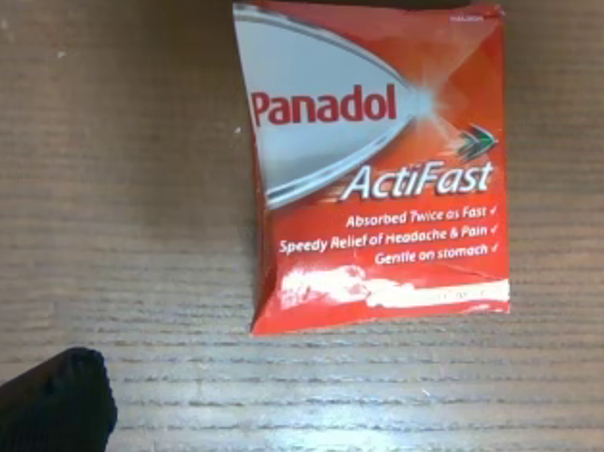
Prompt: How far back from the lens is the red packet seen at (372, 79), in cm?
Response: about 15.4 cm

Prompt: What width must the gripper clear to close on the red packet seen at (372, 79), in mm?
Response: about 63 mm

